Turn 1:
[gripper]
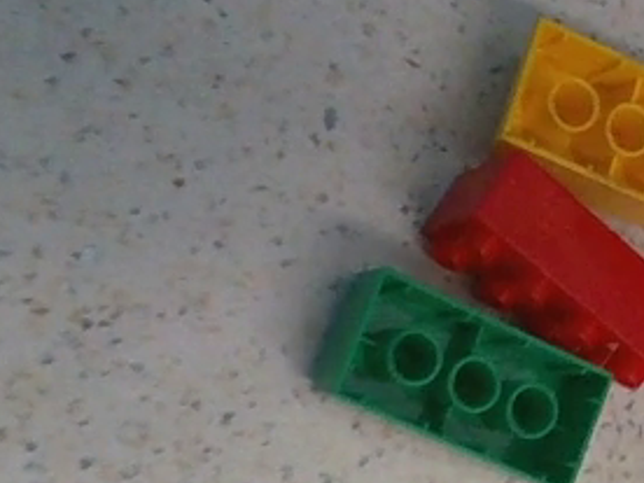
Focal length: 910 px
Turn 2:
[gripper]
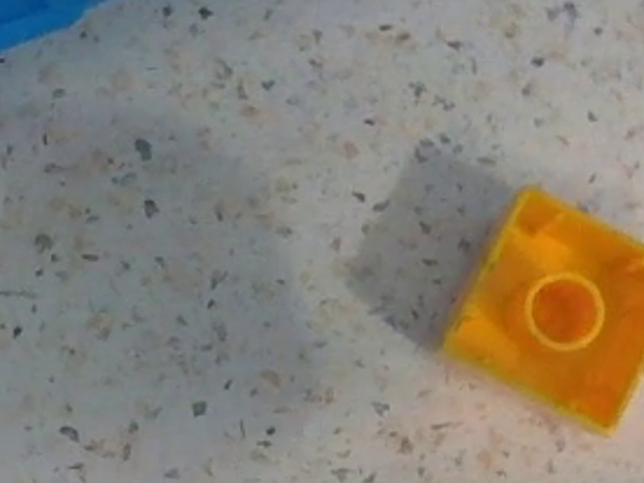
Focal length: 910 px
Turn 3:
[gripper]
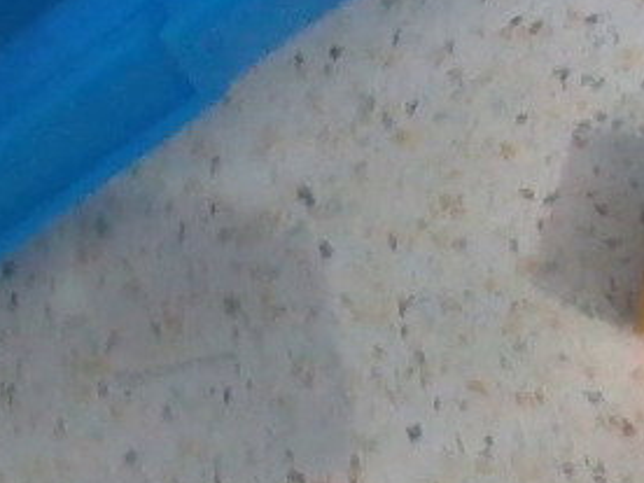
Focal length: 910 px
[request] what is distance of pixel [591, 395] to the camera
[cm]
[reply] 17.3 centimeters
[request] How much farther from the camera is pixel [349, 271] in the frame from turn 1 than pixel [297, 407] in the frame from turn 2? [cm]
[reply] 5.5 centimeters
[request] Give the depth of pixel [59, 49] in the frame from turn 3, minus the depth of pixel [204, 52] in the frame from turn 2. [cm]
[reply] -4.4 centimeters
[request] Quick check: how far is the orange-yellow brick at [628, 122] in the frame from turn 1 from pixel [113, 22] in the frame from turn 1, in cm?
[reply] 12.8 centimeters
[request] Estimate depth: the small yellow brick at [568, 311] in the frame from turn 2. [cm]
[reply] 15.8 centimeters
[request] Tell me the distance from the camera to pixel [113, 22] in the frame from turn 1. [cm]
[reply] 21.7 centimeters
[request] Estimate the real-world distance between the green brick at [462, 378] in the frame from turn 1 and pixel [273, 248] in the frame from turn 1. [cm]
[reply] 5.5 centimeters
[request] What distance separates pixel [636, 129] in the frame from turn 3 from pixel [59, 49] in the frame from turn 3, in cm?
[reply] 10.6 centimeters
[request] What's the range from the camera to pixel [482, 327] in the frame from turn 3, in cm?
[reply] 17.8 centimeters
